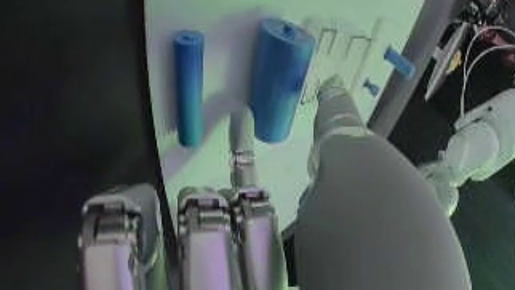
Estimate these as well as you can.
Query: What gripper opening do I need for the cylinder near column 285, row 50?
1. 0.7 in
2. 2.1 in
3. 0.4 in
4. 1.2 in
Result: 4
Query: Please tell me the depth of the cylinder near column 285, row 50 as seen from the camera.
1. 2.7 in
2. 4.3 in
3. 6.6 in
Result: 2
